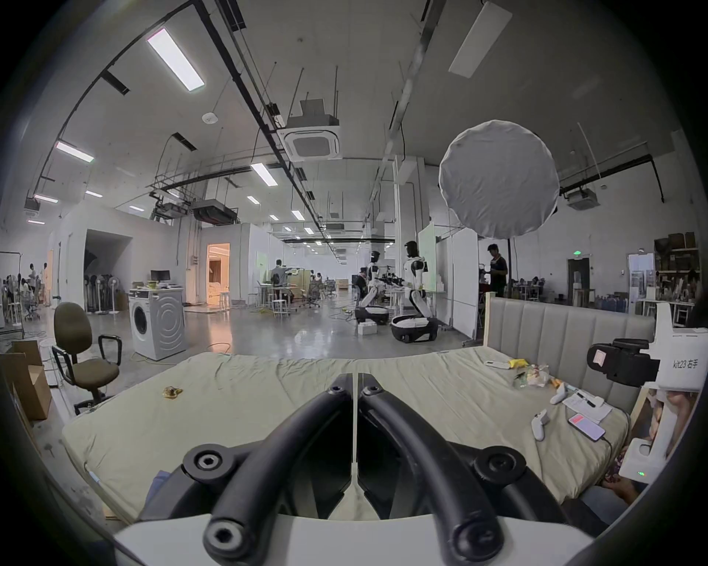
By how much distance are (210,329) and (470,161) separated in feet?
15.811

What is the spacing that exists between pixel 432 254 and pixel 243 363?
4.042 m

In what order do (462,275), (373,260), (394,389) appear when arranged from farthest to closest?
(373,260)
(462,275)
(394,389)

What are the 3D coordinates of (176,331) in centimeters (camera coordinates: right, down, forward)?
(-226.7, 60.1, 200.3)

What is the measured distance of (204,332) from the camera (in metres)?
3.360

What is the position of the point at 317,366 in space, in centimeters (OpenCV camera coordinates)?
(-20.3, 45.8, 109.0)

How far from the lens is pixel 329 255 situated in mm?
7893

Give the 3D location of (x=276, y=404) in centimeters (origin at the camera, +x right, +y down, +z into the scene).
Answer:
(-29.9, 46.1, 68.6)

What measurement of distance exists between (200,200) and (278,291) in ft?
15.323

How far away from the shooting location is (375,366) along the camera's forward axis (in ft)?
3.620

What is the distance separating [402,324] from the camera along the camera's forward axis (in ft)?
10.237

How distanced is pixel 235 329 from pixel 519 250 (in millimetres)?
8282

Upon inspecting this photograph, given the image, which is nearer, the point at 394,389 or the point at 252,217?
the point at 394,389

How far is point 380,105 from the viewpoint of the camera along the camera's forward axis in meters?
3.905

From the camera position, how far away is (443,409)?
642 mm

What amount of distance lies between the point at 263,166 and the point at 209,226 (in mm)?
4609

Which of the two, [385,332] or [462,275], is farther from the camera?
[385,332]

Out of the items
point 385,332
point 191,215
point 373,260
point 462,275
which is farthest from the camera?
point 191,215

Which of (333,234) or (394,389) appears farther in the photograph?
(333,234)

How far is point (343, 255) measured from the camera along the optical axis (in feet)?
25.962

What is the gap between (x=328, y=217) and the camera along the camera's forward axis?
8.537m

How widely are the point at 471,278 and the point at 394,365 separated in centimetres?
243.2

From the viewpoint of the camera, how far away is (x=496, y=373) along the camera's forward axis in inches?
33.09
